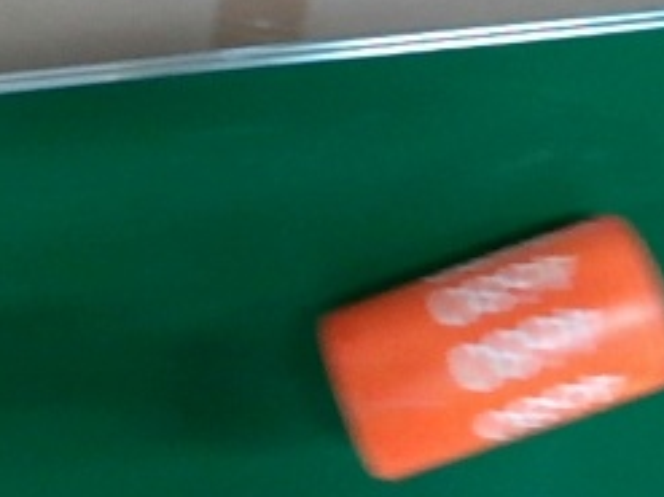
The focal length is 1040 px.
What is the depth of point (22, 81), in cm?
27.4
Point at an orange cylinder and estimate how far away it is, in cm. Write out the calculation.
Position in the image: (506, 347)
Edge pixels: (474, 261), (535, 433)
Span in the image = √((535 - 474)² + (433 - 261)²) = 182 px
Actual span ≈ 4.6 cm
Distance = focal length × actual span / span in the image = 1040 × 4.6 / 182 = 26.3 cm
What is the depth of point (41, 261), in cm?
28.6
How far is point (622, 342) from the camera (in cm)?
25.2
